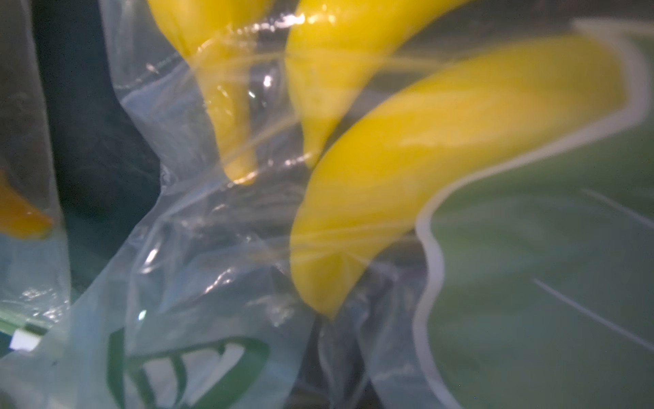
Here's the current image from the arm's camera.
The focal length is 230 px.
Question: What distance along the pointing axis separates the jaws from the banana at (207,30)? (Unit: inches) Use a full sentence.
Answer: The approach depth from the fingertips to the banana at (207,30) is about 1 inch.

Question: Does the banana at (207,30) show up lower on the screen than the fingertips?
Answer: No.

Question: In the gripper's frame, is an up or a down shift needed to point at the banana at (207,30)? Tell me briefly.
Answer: It's up.

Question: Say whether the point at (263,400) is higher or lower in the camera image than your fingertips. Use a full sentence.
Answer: The point at (263,400) is lower in the camera image.

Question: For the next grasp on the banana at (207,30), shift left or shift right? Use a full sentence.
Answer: In this image, the banana at (207,30) sits on the gripper's left.

